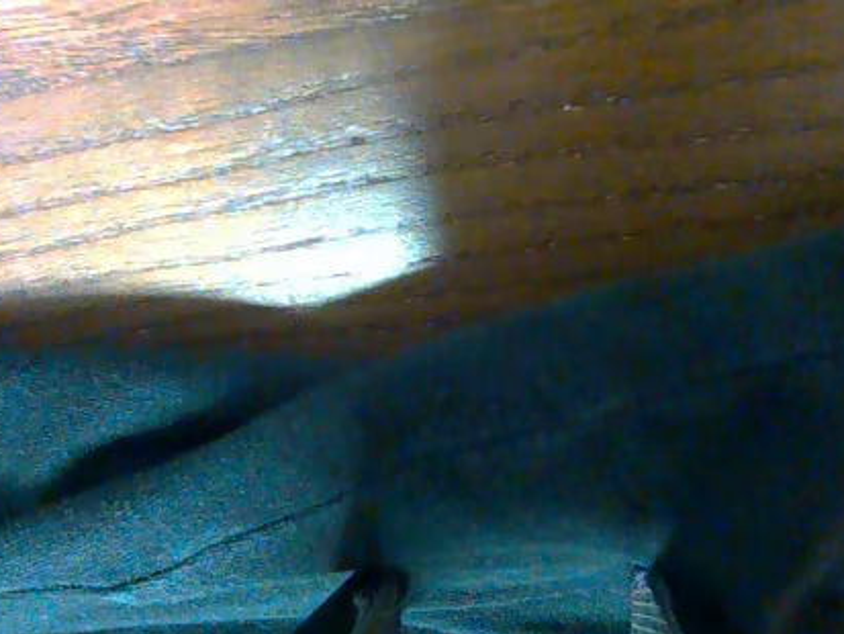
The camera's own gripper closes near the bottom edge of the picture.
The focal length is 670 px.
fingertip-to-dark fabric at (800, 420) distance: 4.7 cm
